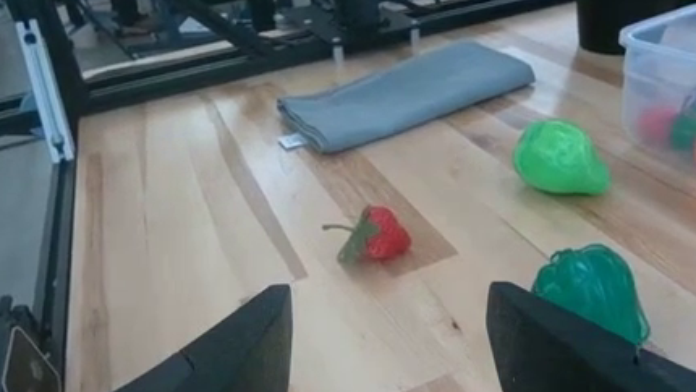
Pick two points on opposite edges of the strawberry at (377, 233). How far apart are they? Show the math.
Actual size ≈ 3.9 cm
Edge pixels: (342, 249), (398, 224)
Size in pixels = √((398 - 342)² + (249 - 224)²) = 61 px
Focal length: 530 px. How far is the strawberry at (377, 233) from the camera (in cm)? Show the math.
Depth = focal length × actual size / size in pixels = 530 × 3.9 / 61 = 33.9 cm
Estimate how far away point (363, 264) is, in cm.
32.5
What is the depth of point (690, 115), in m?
0.35
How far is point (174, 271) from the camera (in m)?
0.34
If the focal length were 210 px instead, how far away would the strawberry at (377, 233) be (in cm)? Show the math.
Depth = focal length × actual size / size in pixels = 210 × 3.9 / 61 = 13.4 cm
